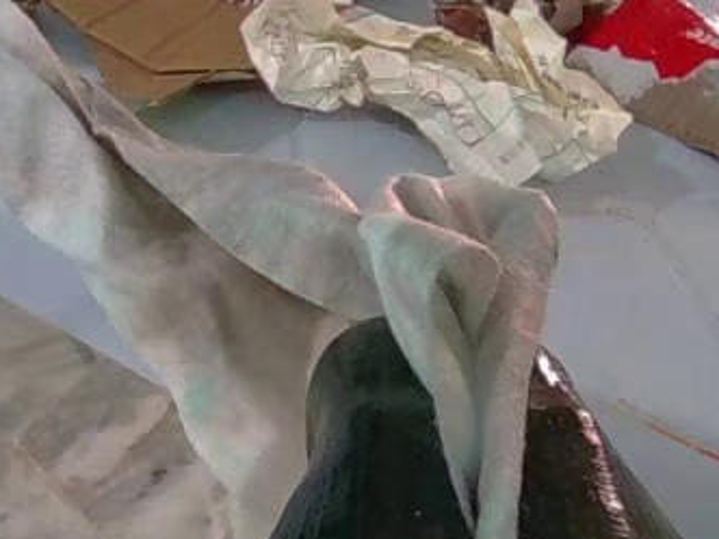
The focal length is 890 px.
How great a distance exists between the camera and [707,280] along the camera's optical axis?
0.264 m

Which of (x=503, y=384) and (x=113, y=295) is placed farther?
(x=113, y=295)

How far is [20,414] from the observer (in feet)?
3.698

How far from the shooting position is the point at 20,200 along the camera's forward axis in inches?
5.43

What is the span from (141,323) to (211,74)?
204 mm

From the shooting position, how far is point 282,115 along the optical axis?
0.323 m

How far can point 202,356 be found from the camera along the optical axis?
0.414 feet

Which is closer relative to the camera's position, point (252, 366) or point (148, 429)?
point (252, 366)

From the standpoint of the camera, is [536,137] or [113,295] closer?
[113,295]

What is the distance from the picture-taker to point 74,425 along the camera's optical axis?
1121mm

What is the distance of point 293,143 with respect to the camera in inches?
12.07

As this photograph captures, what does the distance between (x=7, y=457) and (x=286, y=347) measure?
41.71 inches

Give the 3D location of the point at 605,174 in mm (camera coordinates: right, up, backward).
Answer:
(87, 34, -311)

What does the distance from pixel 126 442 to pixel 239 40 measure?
86.1 cm

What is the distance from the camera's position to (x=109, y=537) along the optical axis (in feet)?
3.273

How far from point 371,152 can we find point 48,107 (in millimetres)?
178

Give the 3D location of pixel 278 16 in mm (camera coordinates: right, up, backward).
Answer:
(-28, 87, -305)
